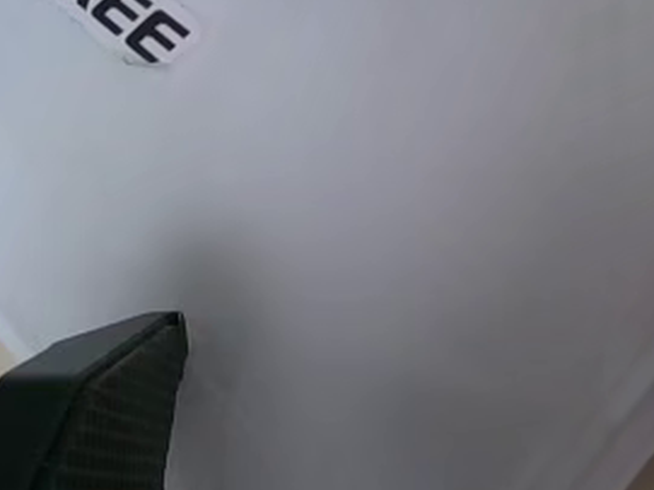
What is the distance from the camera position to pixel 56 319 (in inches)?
4.55

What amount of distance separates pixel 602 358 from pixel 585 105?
0.026 meters

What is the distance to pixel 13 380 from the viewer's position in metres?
0.079

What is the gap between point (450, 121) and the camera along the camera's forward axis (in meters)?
0.102

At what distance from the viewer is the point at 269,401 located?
0.329 feet

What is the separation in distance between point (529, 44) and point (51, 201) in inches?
2.50

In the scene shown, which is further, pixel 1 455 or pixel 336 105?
pixel 336 105

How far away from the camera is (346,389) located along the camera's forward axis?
0.097m

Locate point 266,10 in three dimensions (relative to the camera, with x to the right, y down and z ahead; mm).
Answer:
(-7, -29, 120)

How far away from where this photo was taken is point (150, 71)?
0.412ft

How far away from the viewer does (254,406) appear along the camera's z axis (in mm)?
101

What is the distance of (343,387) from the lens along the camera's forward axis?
0.097 meters

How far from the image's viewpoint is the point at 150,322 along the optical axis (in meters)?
0.094

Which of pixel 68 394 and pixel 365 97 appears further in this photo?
pixel 365 97

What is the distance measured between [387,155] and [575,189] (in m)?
0.022

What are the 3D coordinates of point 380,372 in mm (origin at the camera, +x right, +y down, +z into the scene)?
(6, 13, 96)

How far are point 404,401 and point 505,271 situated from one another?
0.016 m

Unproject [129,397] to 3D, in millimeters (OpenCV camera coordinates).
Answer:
(-17, 13, 85)
